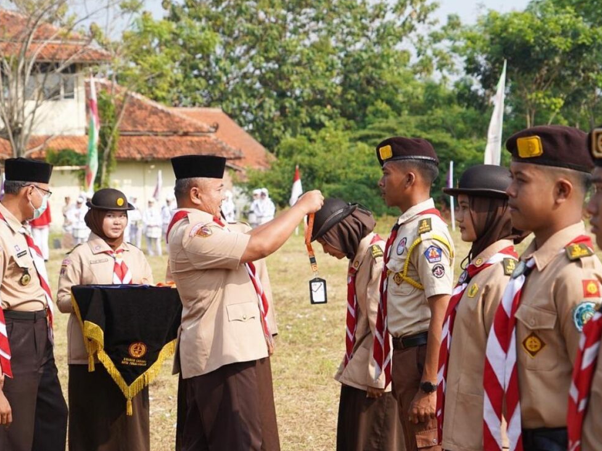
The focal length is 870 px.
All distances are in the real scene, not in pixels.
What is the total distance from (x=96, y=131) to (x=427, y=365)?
19.9 meters

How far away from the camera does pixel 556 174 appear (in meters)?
3.05

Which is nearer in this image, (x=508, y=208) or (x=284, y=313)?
(x=508, y=208)

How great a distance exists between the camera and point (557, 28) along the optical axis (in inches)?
1250

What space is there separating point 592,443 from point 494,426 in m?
0.67

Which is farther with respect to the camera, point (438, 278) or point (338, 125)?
point (338, 125)

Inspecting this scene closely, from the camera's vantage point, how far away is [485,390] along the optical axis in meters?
3.08

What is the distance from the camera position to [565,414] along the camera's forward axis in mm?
2878

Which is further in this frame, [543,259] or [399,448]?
[399,448]

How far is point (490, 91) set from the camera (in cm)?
3630

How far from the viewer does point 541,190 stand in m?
3.06

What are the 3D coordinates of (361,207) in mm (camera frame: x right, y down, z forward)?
(387, -116, 5519)

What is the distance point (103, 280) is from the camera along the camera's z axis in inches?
243

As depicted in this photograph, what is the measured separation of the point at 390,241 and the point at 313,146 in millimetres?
34605

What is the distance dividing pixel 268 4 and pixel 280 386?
134 ft

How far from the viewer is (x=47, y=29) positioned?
103ft

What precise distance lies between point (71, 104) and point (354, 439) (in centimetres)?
3146

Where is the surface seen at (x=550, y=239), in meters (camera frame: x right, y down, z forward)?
(0.87, 0.05, 3.04)

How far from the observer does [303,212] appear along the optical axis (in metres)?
4.52

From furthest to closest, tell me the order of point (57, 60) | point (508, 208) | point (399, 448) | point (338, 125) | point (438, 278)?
1. point (338, 125)
2. point (57, 60)
3. point (399, 448)
4. point (438, 278)
5. point (508, 208)

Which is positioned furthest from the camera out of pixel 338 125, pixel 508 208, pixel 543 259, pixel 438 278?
pixel 338 125

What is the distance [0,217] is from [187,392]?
162 cm

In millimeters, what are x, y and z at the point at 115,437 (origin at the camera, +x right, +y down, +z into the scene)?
(-1303, 1490, 6078)
